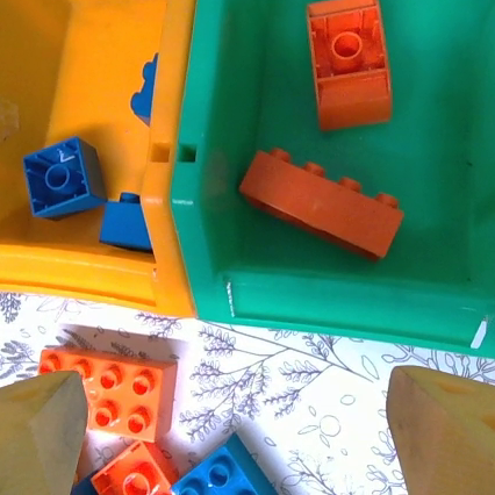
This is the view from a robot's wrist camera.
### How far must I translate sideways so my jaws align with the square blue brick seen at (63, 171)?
Left: 0.083 metres

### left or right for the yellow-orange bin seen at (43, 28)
Left

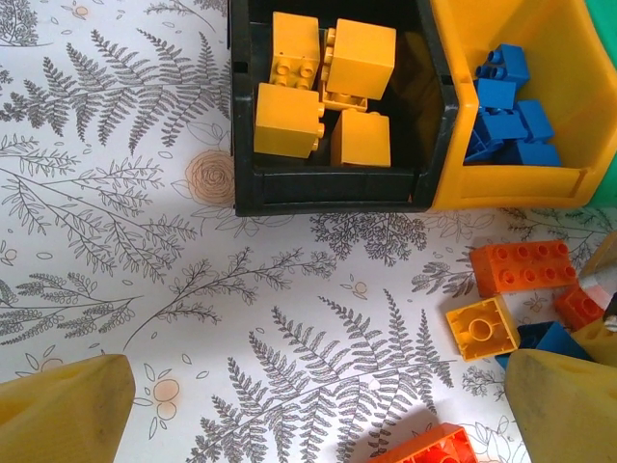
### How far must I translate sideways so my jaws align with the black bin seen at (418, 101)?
Right: 0.062 metres

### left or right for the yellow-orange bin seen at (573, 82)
Right

